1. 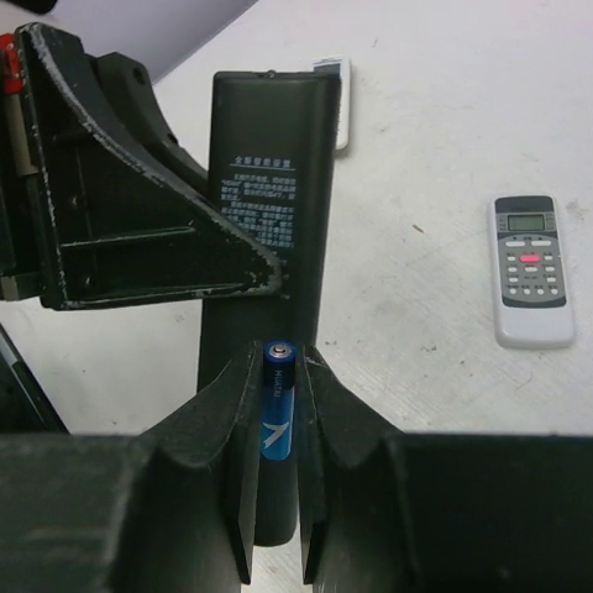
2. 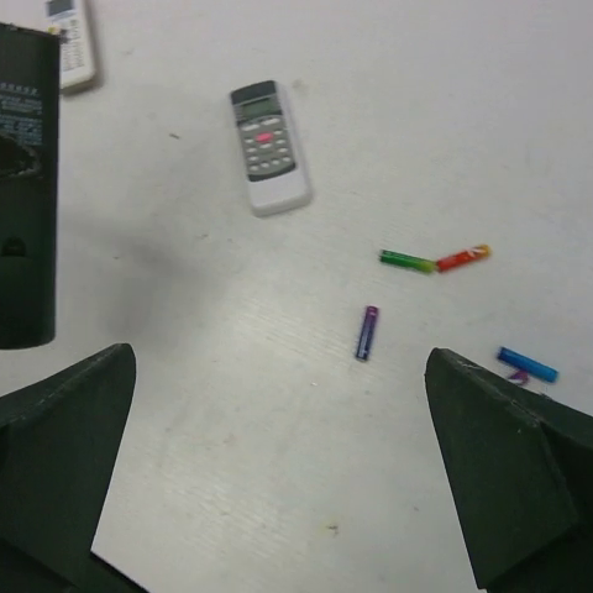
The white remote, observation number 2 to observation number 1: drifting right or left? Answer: right
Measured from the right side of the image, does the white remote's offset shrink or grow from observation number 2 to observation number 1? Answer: shrink
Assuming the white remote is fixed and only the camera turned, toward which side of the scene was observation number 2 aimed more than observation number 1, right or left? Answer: right
